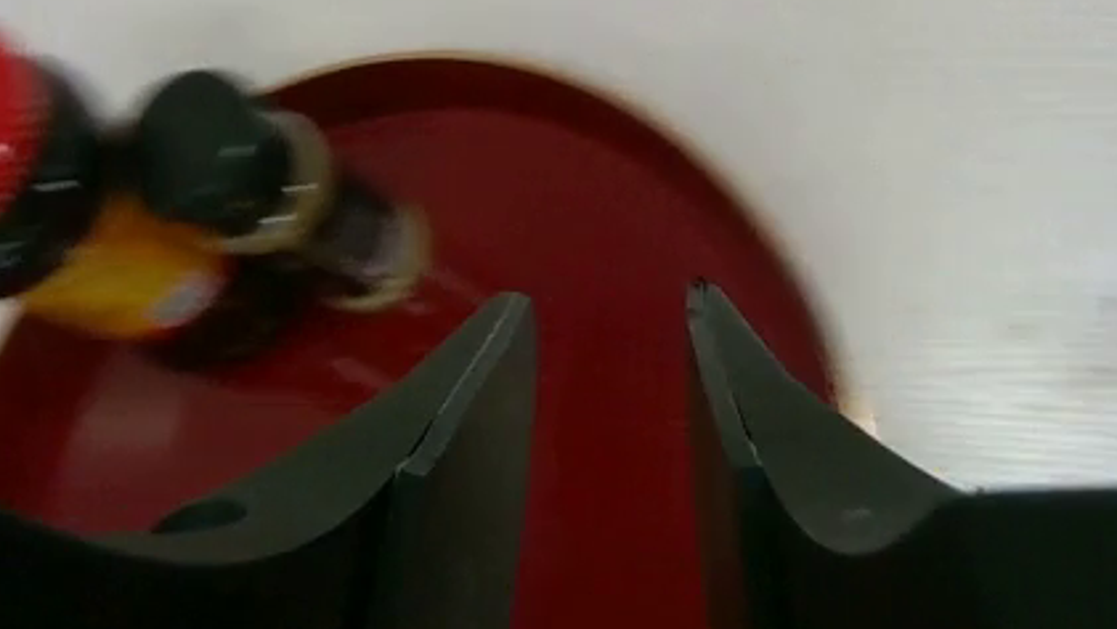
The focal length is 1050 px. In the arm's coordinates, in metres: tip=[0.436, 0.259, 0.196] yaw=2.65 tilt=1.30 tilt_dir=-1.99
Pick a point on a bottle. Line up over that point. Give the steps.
Bottle: at (240, 168)
Spot straight below the gripper: (777, 480)
Error right in the image: about -0.113 m
Error up in the image: about 0.064 m
Image right, in the arm's axes = (cos(yaw), sin(yaw)) = (cos(2.65), sin(2.65)) = (-0.882, 0.472)
Image up, in the arm's axes = (-sin(yaw), cos(yaw)) = (-0.472, -0.882)
Move = error right * image right + error up * image up = -0.113 * (-0.882, 0.472) + 0.064 * (-0.472, -0.882) = (0.069, -0.110) m
New position = tip + move = (0.436, 0.259) + (0.069, -0.110) = (0.505, 0.149) m
Length of the move = sqrt(0.069^2 + (-0.110)^2) = 0.130 m
Already lined up (within 0.02 m)? 0.130 >= 0.02, so no
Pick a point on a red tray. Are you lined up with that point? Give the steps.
Red tray: at (558, 197)
Spot straight below the gripper: (777, 480)
Error right in the image: about -0.066 m
Error up in the image: about 0.094 m
Image right, in the arm's axes = (cos(yaw), sin(yaw)) = (cos(2.65), sin(2.65)) = (-0.882, 0.472)
Image up, in the arm's axes = (-sin(yaw), cos(yaw)) = (-0.472, -0.882)
Move = error right * image right + error up * image up = -0.066 * (-0.882, 0.472) + 0.094 * (-0.472, -0.882) = (0.014, -0.114) m
New position = tip + move = (0.436, 0.259) + (0.014, -0.114) = (0.450, 0.145) m
Length of the move = sqrt(0.014^2 + (-0.114)^2) = 0.115 m
Lined up (within 0.02 m)? 0.115 >= 0.02, so no
